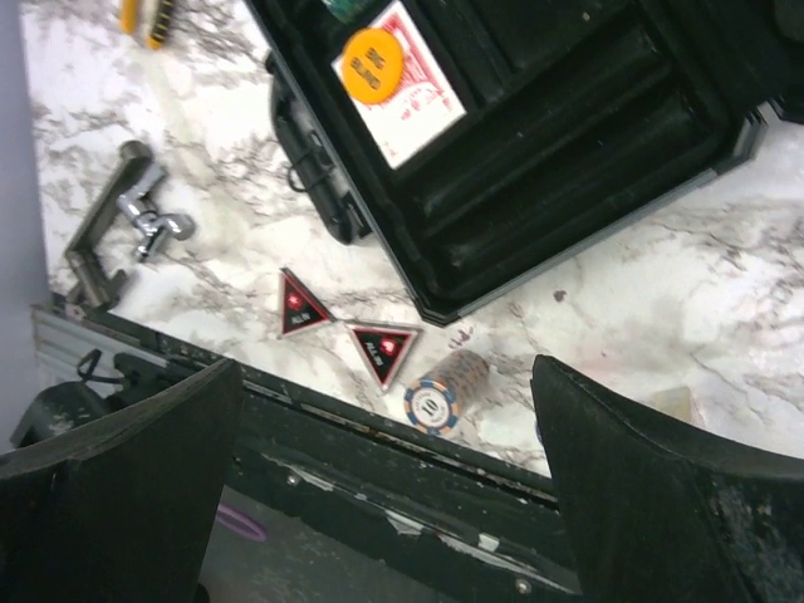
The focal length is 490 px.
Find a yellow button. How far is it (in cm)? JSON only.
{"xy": [372, 68], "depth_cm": 33.8}
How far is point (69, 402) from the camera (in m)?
0.457
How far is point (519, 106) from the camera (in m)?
0.308
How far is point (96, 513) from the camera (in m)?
0.078
